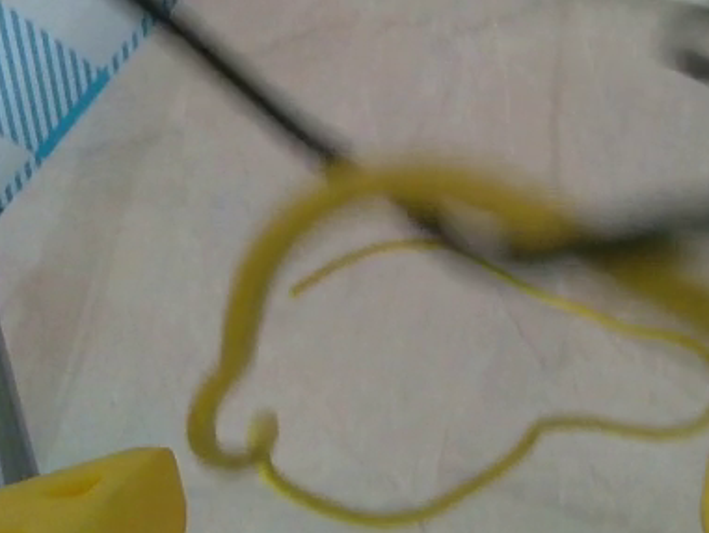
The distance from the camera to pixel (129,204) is 45.6 centimetres.
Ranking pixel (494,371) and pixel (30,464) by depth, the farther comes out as pixel (30,464).
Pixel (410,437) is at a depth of 26.8 centimetres.
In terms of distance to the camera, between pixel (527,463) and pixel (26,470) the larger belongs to pixel (26,470).
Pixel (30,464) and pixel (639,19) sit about 36.8 centimetres from each other.
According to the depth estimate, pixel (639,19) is 27.5 centimetres from the camera.
